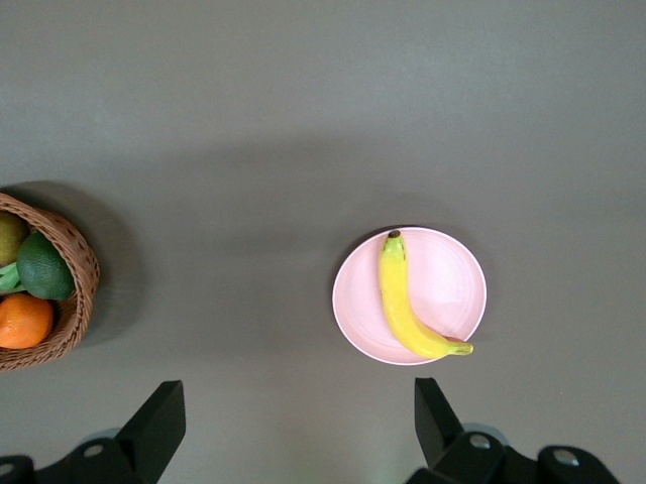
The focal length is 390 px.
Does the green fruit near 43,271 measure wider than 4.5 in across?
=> no
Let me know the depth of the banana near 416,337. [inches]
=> 20.5 in from the camera.
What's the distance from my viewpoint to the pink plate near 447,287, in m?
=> The camera is 0.524 m from the pink plate near 447,287.
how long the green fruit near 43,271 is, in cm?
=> I'd say 8.5 cm.
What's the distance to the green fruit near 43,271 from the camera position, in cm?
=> 48.0 cm.
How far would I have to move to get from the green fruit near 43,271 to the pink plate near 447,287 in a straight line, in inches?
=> It comes to 20.3 in.
